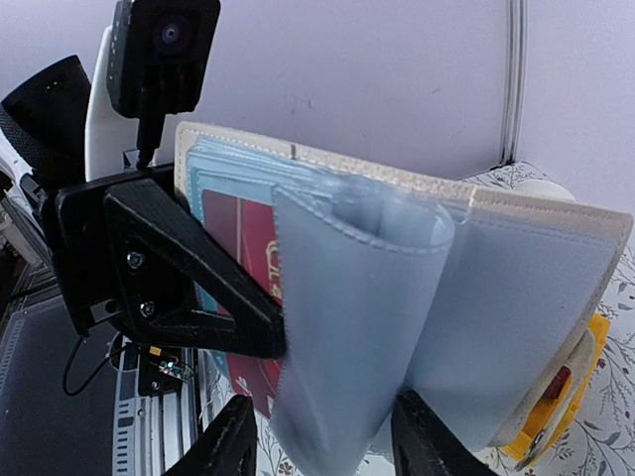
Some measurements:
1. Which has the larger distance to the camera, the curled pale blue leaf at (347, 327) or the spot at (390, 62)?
the spot at (390, 62)
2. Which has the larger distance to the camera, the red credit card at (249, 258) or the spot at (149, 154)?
the spot at (149, 154)
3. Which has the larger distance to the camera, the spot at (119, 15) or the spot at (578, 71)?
the spot at (578, 71)
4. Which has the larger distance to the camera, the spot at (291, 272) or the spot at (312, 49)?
the spot at (312, 49)
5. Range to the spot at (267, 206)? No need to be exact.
79 millimetres
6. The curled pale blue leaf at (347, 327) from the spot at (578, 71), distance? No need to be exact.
652 millimetres
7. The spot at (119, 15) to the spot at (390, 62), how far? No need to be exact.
534 millimetres
